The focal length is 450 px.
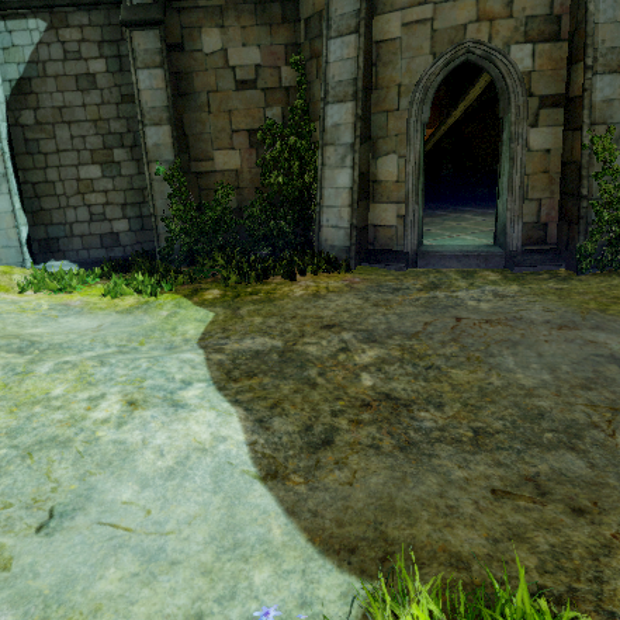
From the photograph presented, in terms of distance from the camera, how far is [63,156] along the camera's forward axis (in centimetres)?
946

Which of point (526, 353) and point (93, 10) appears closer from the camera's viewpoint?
point (526, 353)

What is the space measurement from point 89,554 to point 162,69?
9.21 m

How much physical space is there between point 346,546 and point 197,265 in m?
8.22

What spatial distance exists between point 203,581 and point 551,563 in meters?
1.87

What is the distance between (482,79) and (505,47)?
648cm

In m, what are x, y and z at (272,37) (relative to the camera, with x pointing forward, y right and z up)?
(9.57, -0.87, 6.08)

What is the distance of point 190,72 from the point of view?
9471 millimetres

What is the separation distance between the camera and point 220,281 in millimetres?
8125

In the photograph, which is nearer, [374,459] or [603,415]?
[374,459]

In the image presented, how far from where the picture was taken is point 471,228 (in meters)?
12.5

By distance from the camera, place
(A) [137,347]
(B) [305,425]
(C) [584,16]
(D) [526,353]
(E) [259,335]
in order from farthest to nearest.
(C) [584,16]
(E) [259,335]
(A) [137,347]
(D) [526,353]
(B) [305,425]

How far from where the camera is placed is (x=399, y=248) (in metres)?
9.33

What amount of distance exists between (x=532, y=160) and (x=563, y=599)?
780 centimetres

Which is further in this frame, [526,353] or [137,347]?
[137,347]

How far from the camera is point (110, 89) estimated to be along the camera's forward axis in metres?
9.27

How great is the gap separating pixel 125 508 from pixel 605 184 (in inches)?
335

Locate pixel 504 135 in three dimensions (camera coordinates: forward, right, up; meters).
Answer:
(8.63, 3.62, 3.32)

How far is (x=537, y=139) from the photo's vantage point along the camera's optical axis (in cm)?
826

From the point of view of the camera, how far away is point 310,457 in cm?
356

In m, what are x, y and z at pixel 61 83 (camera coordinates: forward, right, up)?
(9.09, -5.46, 4.96)

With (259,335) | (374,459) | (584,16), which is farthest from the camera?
(584,16)

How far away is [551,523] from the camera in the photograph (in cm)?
291
